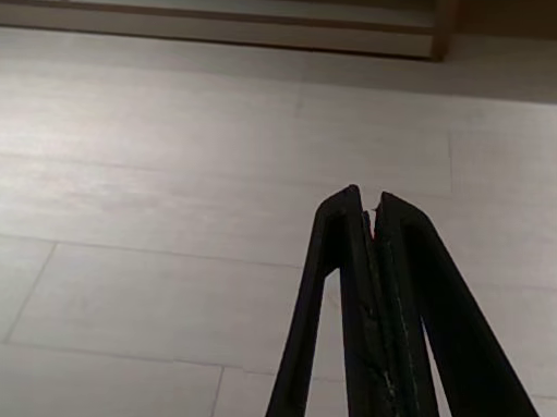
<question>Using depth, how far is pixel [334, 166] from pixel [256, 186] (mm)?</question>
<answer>146</answer>
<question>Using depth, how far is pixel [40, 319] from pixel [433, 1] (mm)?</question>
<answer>1055</answer>
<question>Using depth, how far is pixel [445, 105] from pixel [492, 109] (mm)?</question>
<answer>92</answer>
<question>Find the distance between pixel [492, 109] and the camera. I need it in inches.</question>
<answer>54.3</answer>
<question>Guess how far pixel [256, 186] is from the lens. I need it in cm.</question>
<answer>120.5</answer>
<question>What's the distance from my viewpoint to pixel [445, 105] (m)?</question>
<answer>1.391</answer>
